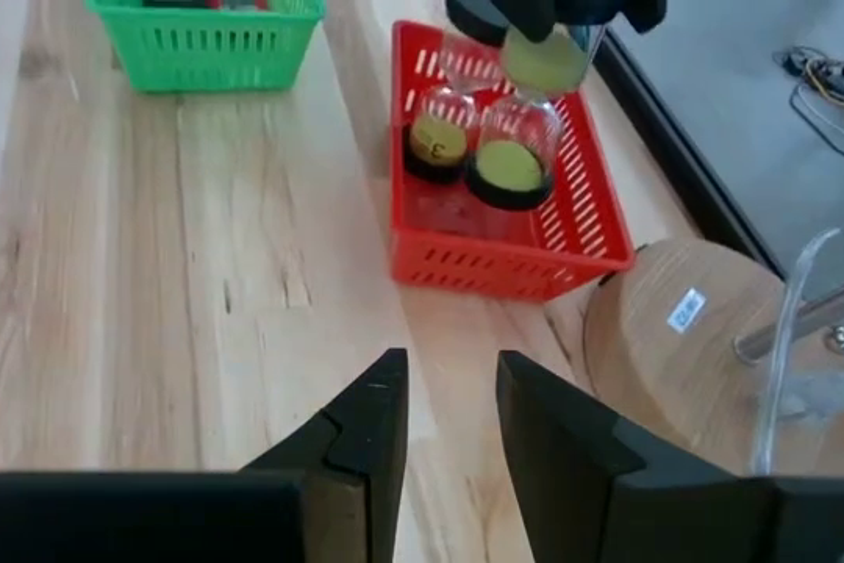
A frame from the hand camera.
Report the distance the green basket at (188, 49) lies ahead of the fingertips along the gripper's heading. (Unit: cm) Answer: 18.9 cm along the approach axis.
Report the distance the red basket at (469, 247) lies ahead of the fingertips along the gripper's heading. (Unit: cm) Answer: 11.4 cm along the approach axis.
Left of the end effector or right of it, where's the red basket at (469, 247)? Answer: Going by the photo, right.
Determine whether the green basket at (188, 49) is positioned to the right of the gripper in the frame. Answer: no
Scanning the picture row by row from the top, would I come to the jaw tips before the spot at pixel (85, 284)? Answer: No.
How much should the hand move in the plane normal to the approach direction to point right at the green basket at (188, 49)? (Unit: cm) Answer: Move the gripper 12.2 cm left and 7.8 cm up.
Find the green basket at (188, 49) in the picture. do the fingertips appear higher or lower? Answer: The fingertips are lower in the picture.
